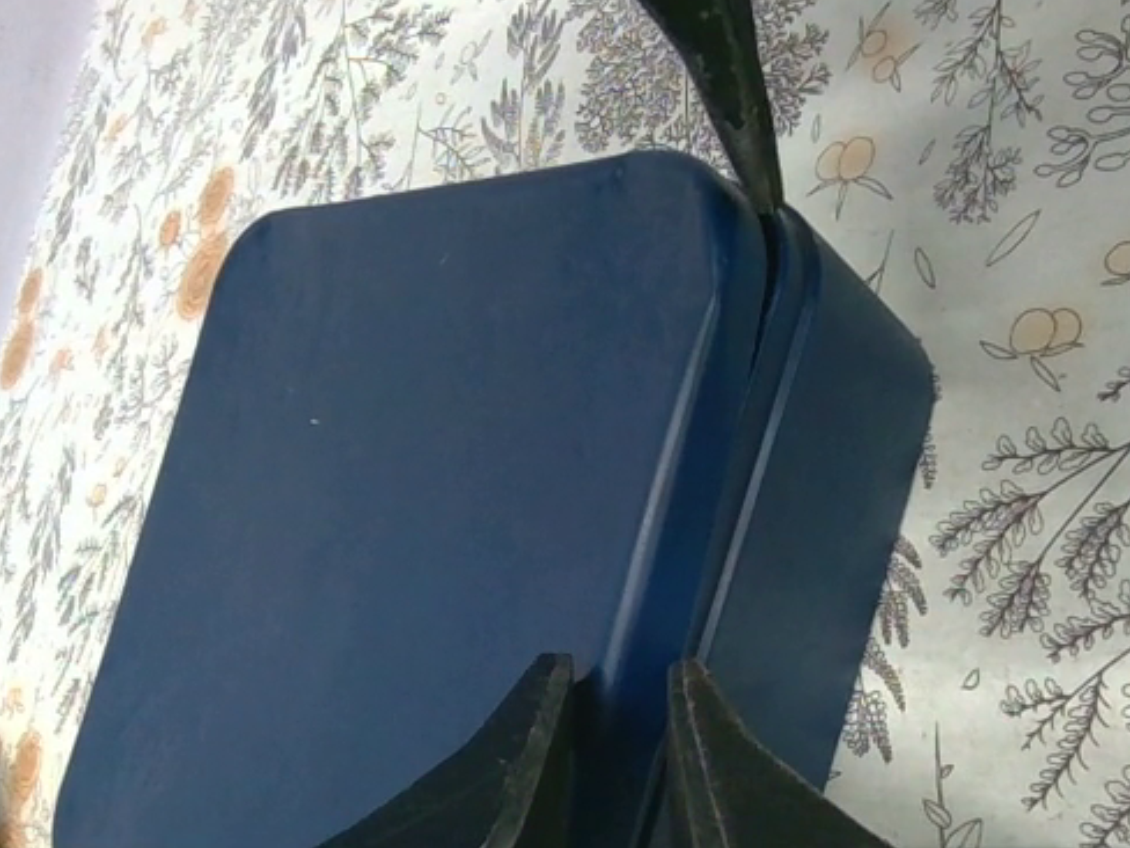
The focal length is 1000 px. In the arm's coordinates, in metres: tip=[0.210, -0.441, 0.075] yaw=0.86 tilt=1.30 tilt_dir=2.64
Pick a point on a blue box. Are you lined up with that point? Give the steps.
Blue box: pixel (526, 450)
Going straight down, the gripper lands at: (622, 673)
Error right in the image ≈ -0.018 m
Error up in the image ≈ 0.040 m
Image right, in the arm's axes = (cos(yaw), sin(yaw)) = (cos(0.86), sin(0.86)) = (0.652, 0.758)
Image up, in the arm's axes = (-sin(yaw), cos(yaw)) = (-0.758, 0.652)
Move = error right * image right + error up * image up = -0.018 * (0.652, 0.758) + 0.040 * (-0.758, 0.652) = (-0.042, 0.012) m
Goal = tip + move = (0.210, -0.441) + (-0.042, 0.012) = (0.168, -0.429) m
Length of the move = sqrt((-0.042)^2 + 0.012^2) = 0.044 m
Lined up (within 0.02 m)? 0.044 >= 0.02, so no
